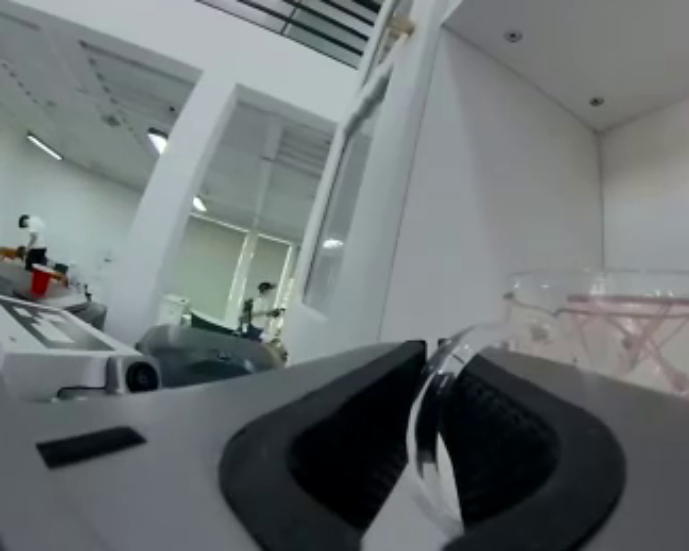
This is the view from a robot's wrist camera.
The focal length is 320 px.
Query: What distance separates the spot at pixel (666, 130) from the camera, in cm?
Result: 19.2 centimetres
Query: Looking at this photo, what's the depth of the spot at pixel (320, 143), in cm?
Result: 249.2 centimetres
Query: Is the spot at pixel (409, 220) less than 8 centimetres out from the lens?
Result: no
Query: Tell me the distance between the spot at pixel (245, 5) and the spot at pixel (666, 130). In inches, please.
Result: 107.5 inches
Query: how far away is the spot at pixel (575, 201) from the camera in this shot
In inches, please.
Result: 10.1 inches
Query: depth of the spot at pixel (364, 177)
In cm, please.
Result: 25.0 centimetres
